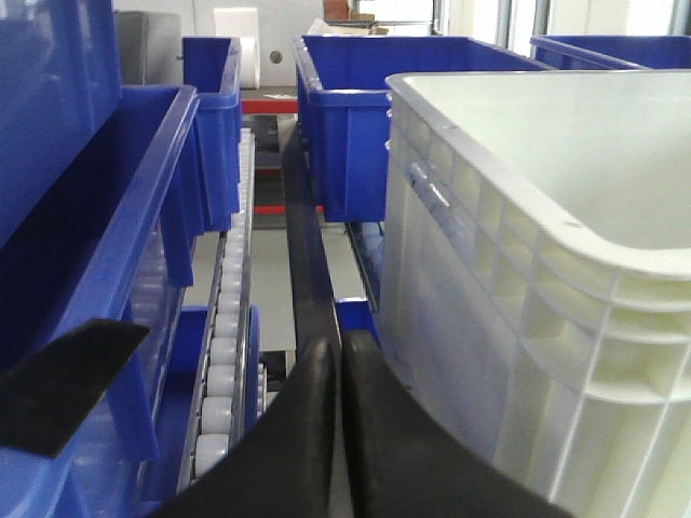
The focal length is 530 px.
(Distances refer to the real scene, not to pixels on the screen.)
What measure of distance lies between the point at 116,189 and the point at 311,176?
0.831 feet

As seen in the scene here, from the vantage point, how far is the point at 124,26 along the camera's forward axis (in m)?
0.746

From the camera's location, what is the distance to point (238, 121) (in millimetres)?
628

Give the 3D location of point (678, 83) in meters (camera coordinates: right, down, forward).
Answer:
(0.269, -0.116, 0.419)

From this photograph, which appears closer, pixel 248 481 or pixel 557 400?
pixel 248 481

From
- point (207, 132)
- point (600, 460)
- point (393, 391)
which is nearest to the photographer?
point (393, 391)

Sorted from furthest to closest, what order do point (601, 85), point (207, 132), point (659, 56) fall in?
point (659, 56) > point (207, 132) > point (601, 85)

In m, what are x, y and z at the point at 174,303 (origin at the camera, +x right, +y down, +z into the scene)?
(-0.134, 0.060, 0.454)

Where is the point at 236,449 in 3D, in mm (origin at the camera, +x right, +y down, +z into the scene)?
(-14, 31, 77)

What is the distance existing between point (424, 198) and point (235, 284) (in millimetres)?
294

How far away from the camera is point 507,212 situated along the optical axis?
197 mm

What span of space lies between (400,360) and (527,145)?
199 millimetres

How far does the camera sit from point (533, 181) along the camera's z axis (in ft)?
1.442

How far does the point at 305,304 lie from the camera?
0.474 metres

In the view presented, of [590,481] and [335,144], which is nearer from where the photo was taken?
[590,481]

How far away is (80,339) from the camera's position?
0.190m

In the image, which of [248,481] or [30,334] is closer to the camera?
[248,481]

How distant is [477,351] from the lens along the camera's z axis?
0.866ft

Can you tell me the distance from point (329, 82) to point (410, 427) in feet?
3.164

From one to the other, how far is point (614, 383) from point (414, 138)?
0.624 feet

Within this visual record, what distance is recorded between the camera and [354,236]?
0.675m

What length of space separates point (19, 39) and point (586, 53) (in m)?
0.773

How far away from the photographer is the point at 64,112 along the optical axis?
1.206 feet
